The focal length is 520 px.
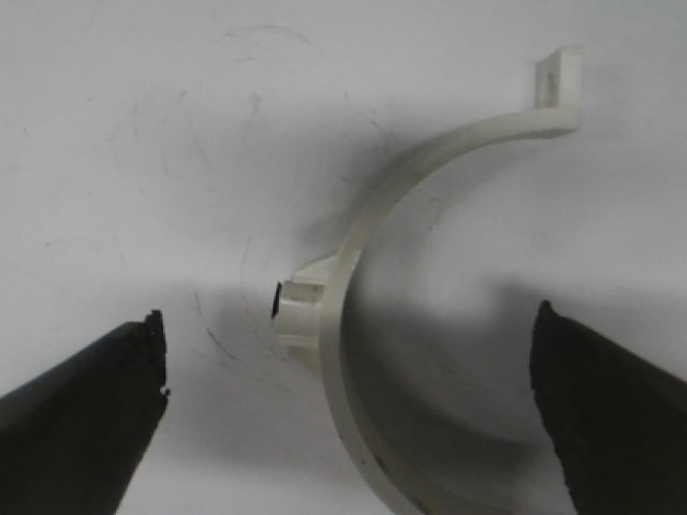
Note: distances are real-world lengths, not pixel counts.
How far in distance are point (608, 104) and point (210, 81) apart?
11.5 cm

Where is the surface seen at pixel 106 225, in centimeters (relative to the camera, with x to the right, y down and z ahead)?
(-7.2, -0.2, 16.0)

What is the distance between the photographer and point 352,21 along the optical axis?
0.505ft

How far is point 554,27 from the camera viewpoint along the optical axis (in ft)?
0.496

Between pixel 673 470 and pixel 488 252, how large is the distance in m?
0.090

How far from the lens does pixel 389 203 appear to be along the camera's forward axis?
0.145m

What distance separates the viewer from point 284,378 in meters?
0.160

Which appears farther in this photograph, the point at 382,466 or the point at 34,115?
the point at 34,115

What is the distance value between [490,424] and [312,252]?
2.88 inches

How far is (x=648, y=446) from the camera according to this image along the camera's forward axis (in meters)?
0.072

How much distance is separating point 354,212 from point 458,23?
0.204 feet

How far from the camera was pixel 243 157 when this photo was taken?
0.157m

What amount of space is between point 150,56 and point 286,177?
0.054m

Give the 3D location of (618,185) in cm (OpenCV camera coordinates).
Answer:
(7.9, -1.4, 15.2)

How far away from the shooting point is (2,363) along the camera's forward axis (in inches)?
6.44

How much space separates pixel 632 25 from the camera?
15.0 centimetres

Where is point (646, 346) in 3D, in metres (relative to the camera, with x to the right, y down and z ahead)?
(0.087, 0.033, 0.154)

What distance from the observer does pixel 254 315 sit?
0.522 feet

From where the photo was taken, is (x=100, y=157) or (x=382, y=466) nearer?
(x=382, y=466)

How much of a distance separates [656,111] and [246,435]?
15.3cm
